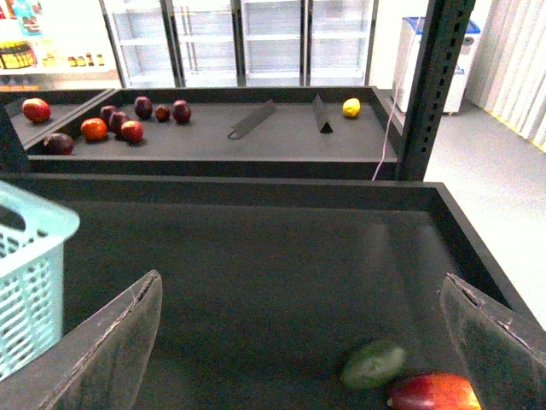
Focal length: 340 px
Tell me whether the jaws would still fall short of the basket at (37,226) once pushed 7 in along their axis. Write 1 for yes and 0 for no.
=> 1
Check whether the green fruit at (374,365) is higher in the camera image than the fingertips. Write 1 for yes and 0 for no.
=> 0.
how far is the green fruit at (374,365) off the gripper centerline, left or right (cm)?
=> Probably 12.7 cm right.
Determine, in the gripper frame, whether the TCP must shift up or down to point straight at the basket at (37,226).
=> Go down.
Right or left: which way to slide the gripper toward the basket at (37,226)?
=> Pretty sure it's left.
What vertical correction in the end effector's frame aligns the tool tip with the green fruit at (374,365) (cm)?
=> You'd move 34.0 cm down.
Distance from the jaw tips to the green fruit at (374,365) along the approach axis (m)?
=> 0.213 m ahead.
